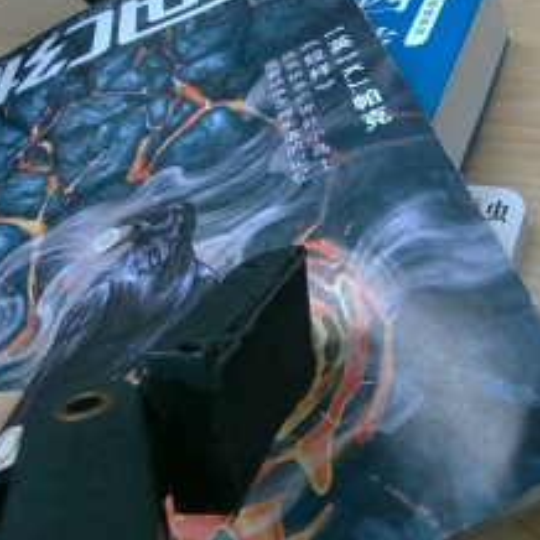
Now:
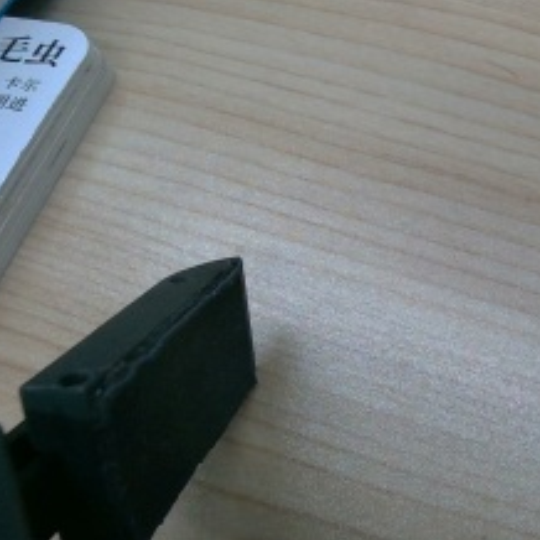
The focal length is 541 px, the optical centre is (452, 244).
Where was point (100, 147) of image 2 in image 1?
[533, 280]
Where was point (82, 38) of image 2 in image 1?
[518, 198]
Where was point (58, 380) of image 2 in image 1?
on the gripper
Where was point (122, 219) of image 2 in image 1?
out of view
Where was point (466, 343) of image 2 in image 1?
out of view
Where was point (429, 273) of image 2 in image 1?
out of view
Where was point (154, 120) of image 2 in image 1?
out of view
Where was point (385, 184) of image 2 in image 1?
out of view
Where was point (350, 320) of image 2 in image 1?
out of view
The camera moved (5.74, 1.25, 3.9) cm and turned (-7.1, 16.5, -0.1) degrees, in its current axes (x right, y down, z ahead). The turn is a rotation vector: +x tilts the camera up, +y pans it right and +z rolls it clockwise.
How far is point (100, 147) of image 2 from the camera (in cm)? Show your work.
Match in image 1: (533, 280)
Lens distortion: small
Corrected for the turn = (533, 280) rotated by (7.1, -16.5, 0.1) degrees = (376, 212)
Disparity in x = 376 - 100 = 276 px
Pixels from centre = 376 - 452 = -76 px
Depth = (focal length * move right - pixels from centre * move ahead) / disparity = (541 * 5.74 - (-76) * 3.9) / 276 = (3105.34 - (-296.4)) / 276 = 3401.74 / 276 = 12.3 cm
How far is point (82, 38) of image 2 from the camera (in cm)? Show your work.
Match in image 1: (518, 198)
Lens distortion: small
Corrected for the turn = (518, 198) rotated by (7.1, -16.5, 0.1) degrees = (361, 128)
Disparity in x = 361 - 82 = 279 px
Pixels from centre = 361 - 452 = -91 px
Depth = (focal length * move right - pixels from centre * move ahead) / disparity = (541 * 5.74 - (-91) * 3.9) / 279 = (3105.34 - (-354.9)) / 279 = 3460.24 / 279 = 12.4 cm
